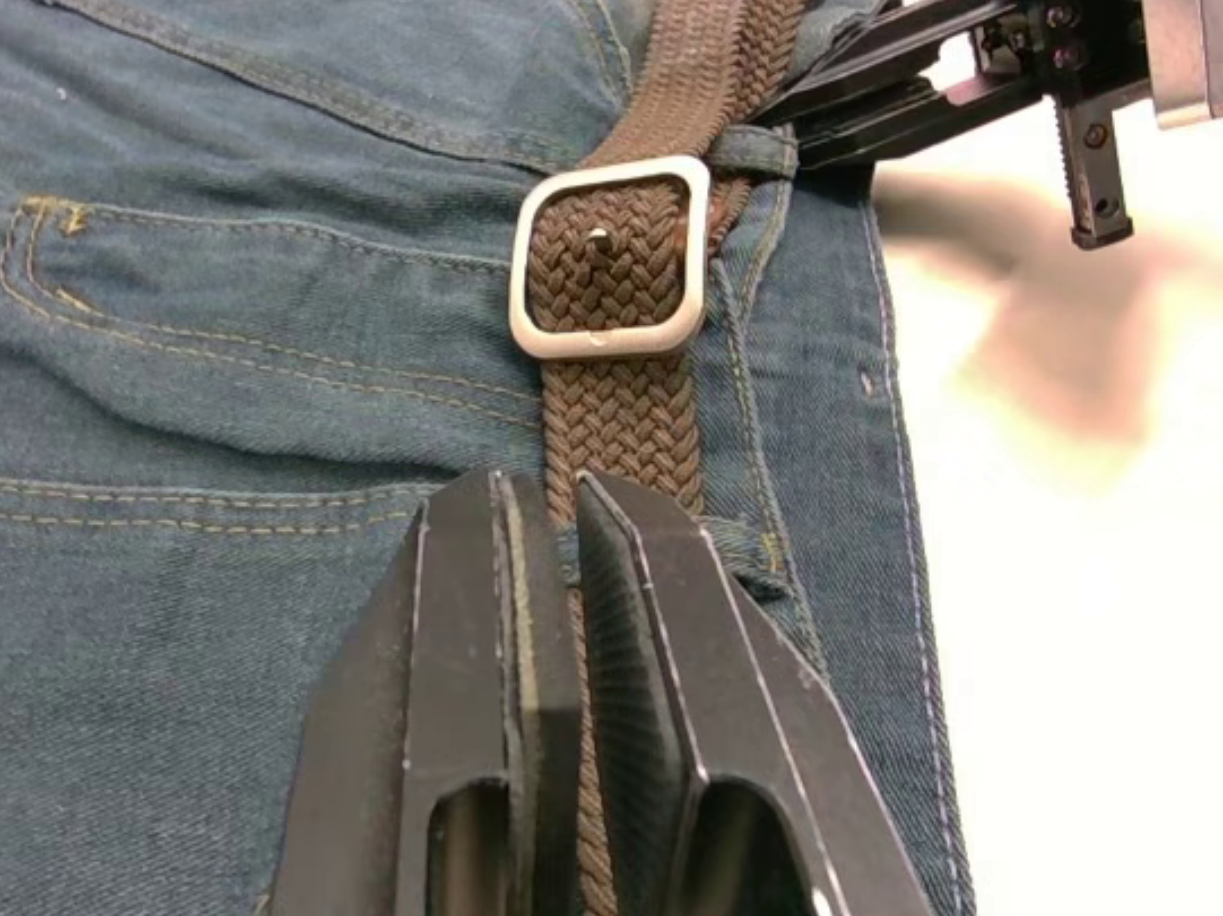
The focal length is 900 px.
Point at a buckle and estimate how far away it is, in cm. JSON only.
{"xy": [656, 338], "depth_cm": 18.8}
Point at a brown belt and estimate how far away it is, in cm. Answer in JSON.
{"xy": [618, 240], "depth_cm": 19.3}
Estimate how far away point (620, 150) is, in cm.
24.3
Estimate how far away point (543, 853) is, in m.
0.066
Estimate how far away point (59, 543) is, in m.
0.173
